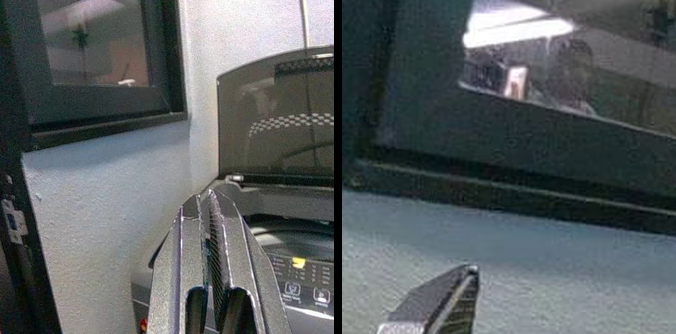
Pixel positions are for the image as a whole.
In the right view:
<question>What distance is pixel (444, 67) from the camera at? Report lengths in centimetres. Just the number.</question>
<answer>57.8</answer>
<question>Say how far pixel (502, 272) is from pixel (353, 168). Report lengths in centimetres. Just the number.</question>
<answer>16.5</answer>
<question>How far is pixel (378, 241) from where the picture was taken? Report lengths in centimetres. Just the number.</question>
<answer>56.4</answer>
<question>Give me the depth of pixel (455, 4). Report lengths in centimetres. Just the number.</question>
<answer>58.0</answer>
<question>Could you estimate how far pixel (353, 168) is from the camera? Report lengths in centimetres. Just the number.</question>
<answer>54.5</answer>
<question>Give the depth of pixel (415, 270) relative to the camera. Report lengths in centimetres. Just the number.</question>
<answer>57.6</answer>
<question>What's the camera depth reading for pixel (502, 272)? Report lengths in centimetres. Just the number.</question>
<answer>61.8</answer>
